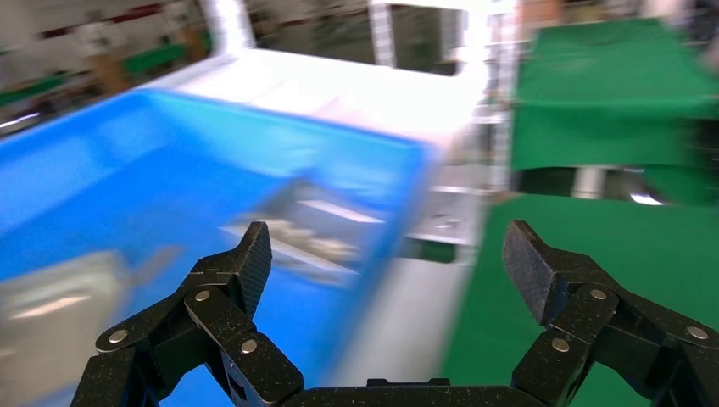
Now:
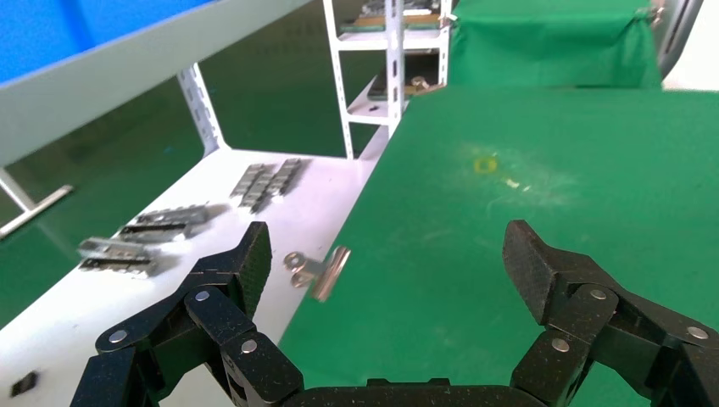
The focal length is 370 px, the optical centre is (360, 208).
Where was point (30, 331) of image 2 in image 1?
out of view
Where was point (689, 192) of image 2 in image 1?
out of view
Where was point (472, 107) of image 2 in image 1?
[555, 224]
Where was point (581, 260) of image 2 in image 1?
on the gripper
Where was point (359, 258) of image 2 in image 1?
out of view
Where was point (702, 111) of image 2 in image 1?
out of view
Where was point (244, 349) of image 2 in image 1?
on the gripper
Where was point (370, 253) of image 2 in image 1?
out of view
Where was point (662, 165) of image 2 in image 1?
out of view
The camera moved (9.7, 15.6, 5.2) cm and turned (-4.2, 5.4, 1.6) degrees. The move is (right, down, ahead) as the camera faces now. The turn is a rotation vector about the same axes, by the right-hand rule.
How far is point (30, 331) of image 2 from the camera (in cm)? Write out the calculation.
In image 1: out of view, so can't triangulate
Estimated depth ≈ 51.1 cm
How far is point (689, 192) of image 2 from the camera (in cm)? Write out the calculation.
In image 1: out of view, so can't triangulate
Estimated depth ≈ 45.3 cm
